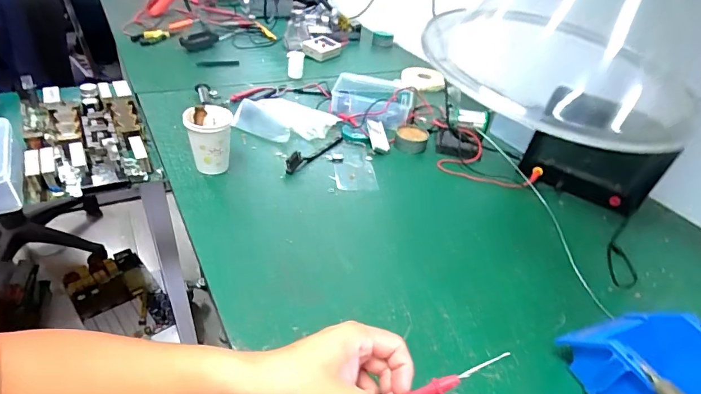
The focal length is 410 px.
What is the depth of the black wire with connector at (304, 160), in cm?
74.1
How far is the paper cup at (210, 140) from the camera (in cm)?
66.1
